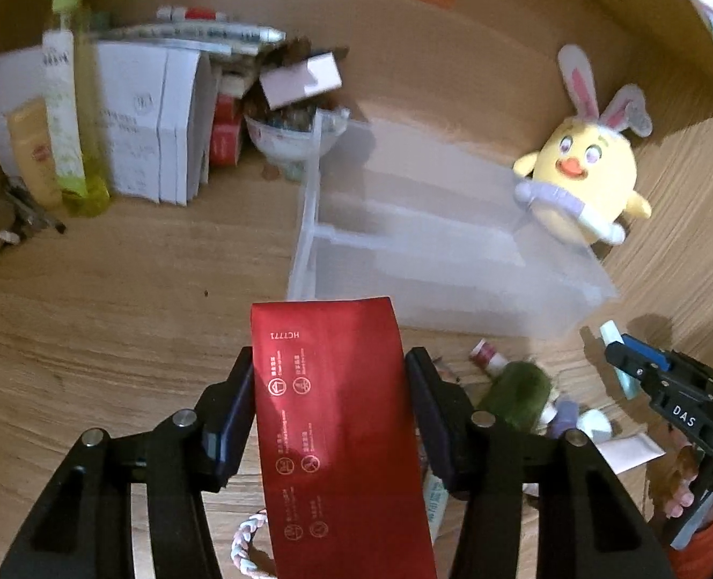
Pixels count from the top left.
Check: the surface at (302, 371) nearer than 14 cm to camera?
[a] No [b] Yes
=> b
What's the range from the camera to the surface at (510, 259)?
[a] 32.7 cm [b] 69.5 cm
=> a
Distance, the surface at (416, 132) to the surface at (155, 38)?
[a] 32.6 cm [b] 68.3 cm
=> a
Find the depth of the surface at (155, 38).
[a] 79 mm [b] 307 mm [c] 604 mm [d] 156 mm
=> d
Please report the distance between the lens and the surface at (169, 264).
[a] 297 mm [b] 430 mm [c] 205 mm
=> c
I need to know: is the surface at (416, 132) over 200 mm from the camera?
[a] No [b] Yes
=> b
